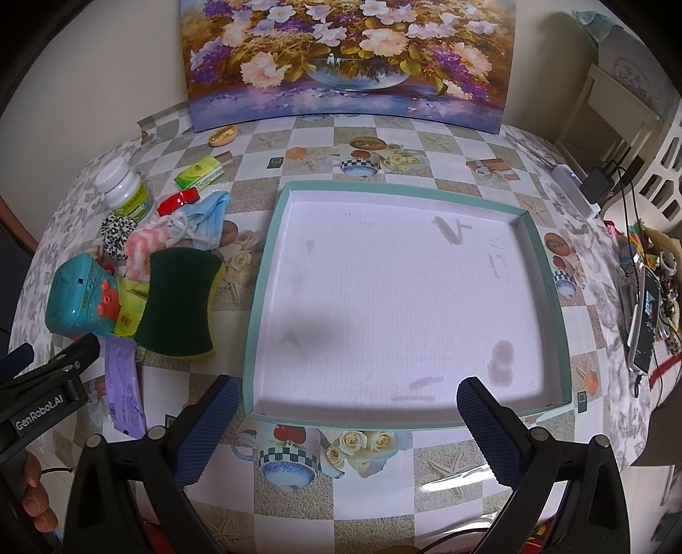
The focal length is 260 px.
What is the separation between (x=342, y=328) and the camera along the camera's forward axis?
0.727 ft

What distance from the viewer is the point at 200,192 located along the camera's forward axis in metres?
0.294

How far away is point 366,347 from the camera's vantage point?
21.6 cm

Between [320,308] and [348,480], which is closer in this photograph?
[348,480]

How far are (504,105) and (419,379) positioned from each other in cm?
50.7

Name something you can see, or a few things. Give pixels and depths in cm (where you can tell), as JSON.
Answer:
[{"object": "big flat tray", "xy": [554, 298], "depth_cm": 21.1}, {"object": "flower painting", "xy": [341, 59]}, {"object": "table", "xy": [384, 502], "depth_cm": 16.4}]

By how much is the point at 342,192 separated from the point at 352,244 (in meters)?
0.063

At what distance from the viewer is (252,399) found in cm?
18.3

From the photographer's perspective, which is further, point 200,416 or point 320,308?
point 320,308

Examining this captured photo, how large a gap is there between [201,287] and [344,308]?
0.126 meters

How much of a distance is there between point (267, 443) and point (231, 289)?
0.146 meters

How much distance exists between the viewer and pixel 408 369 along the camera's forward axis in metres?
0.208

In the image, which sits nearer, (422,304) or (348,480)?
(348,480)

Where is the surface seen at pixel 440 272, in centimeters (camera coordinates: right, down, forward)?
(9.4, -2.8, 24.5)

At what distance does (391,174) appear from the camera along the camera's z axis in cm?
30.3

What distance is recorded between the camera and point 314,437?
18.8 cm

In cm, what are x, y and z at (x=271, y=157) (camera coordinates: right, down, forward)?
(-10.4, -20.1, 31.8)

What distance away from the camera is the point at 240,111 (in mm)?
347
